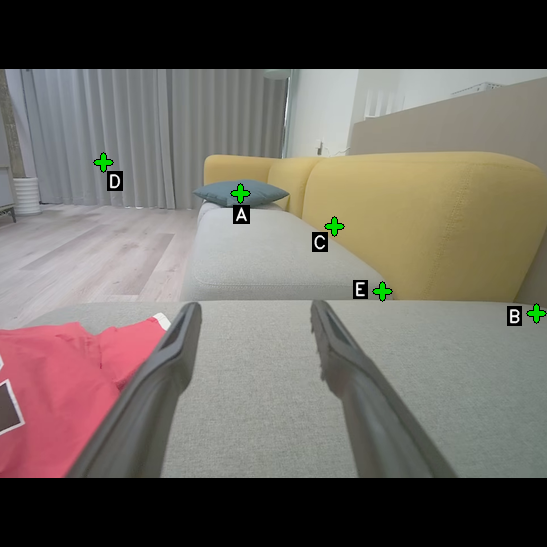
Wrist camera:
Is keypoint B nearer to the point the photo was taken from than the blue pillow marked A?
Yep
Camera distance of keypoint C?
1.24 m
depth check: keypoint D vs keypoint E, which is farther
Keypoint D
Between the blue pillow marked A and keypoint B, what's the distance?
1.48 m
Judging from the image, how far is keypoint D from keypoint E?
3.71 m
